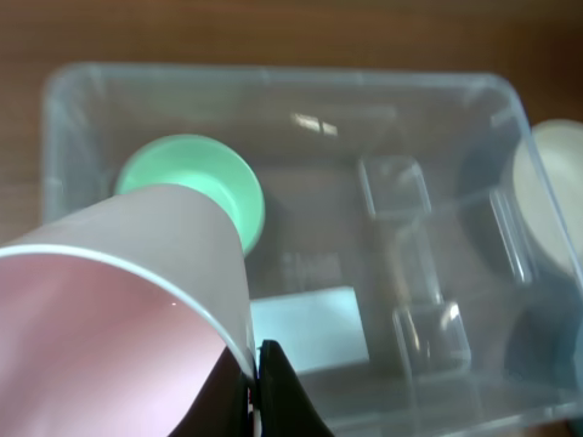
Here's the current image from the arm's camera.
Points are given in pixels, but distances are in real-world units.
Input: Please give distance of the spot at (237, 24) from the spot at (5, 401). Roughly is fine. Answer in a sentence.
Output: The Euclidean distance from the spot at (237, 24) to the spot at (5, 401) measures 0.47 meters.
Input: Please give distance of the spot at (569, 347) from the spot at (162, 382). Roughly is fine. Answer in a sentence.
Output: The Euclidean distance from the spot at (569, 347) to the spot at (162, 382) measures 0.34 meters.
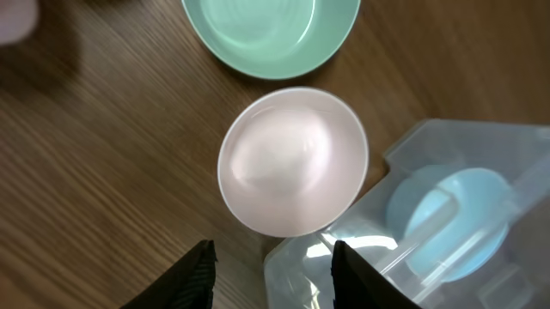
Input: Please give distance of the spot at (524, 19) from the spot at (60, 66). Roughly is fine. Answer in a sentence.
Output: The Euclidean distance from the spot at (524, 19) to the spot at (60, 66) measures 0.42 meters.
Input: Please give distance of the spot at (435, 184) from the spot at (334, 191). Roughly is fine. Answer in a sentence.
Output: The Euclidean distance from the spot at (435, 184) to the spot at (334, 191) measures 0.09 meters.
